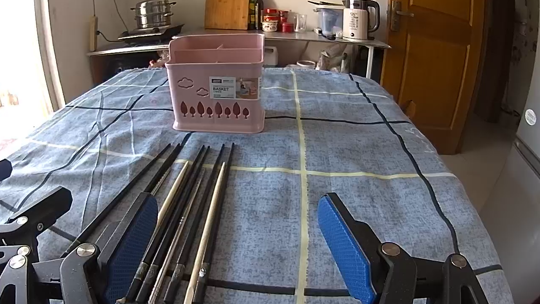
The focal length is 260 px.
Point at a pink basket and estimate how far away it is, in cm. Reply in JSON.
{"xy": [212, 71], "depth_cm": 36.7}
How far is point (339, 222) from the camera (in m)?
0.089
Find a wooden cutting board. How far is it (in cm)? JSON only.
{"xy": [227, 3], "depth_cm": 161.5}
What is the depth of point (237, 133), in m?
0.403
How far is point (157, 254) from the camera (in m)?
0.203
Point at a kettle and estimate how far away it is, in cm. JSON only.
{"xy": [355, 12], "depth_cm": 114.4}
